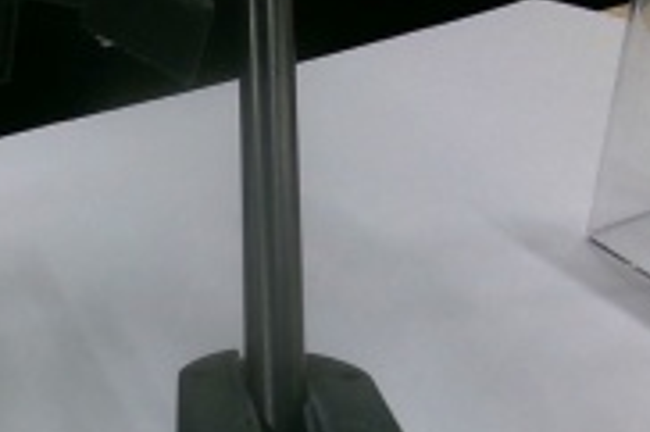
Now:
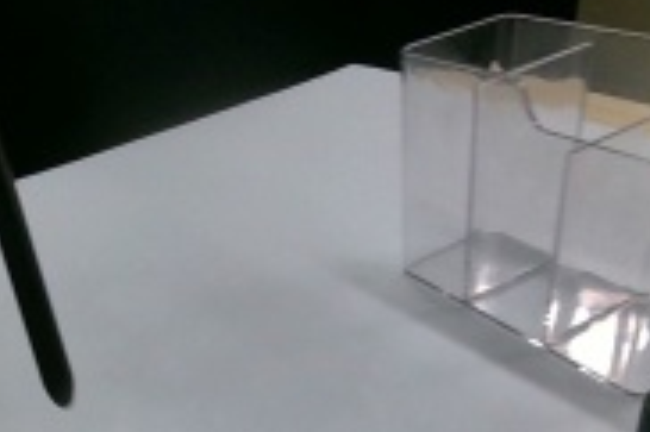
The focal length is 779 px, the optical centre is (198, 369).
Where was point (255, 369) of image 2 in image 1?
[409, 330]
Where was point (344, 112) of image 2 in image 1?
[523, 51]
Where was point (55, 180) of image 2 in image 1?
[199, 102]
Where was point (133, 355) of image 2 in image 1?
hidden
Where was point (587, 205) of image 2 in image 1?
out of view
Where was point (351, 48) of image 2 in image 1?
out of view
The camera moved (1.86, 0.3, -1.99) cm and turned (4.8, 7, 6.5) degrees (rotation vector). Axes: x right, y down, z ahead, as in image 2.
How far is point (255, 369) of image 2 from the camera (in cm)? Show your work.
Same point in image 1: (409, 330)
Lens distortion: small
Corrected for the turn = (409, 330) rotated by (-4.8, -7, -6.5) degrees = (308, 378)
Parallax in x = 308 - 255 = 53 px
Pixels from centre = 308 - 198 = 110 px
Depth = (focal length * move right - pixels from centre * move ahead) / parallax = (779 * 1.86 - 110 * (-1.99)) / 53 = (1448.94 - (-218.9)) / 53 = 1667.84 / 53 = 31.5 cm
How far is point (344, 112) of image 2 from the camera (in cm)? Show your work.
Same point in image 1: (523, 51)
Lens distortion: small
Corrected for the turn = (523, 51) rotated by (-4.8, -7, -6.5) degrees = (377, 108)
Parallax in x = 377 - 344 = 33 px
Pixels from centre = 377 - 198 = 179 px
Depth = (focal length * move right - pixels from centre * move ahead) / parallax = (779 * 1.86 - 179 * (-1.99)) / 33 = (1448.94 - (-356.21)) / 33 = 1805.15 / 33 = 54.7 cm
